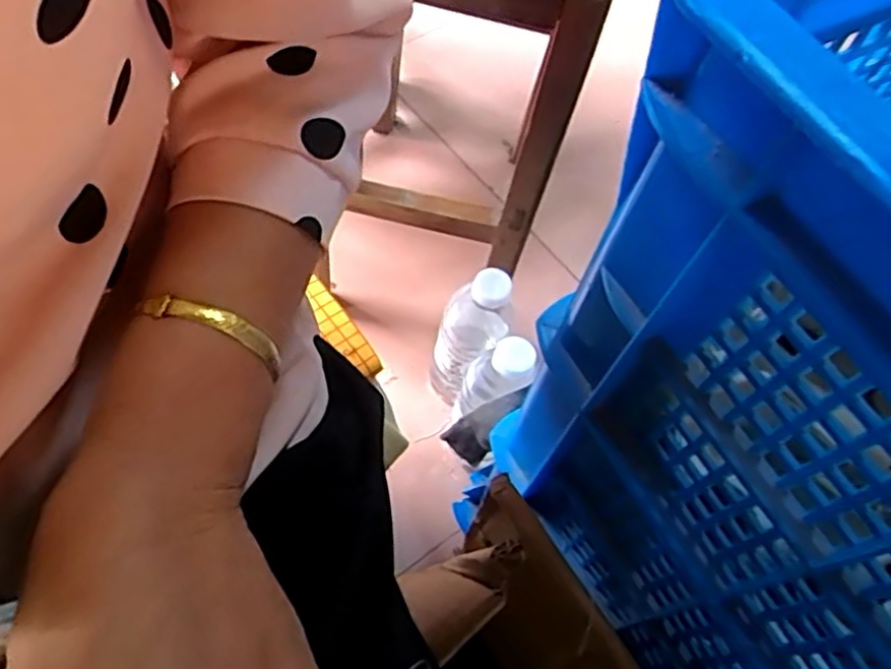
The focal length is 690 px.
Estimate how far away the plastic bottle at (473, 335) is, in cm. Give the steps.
Edges: (511, 279), (429, 379)
Actual size ≈ 11.9 cm
Size in the image = √((511 - 429)² + (379 - 279)²) = 129 px
Distance = focal length × actual size / size in the image = 690 × 11.9 / 129 = 63.7 cm
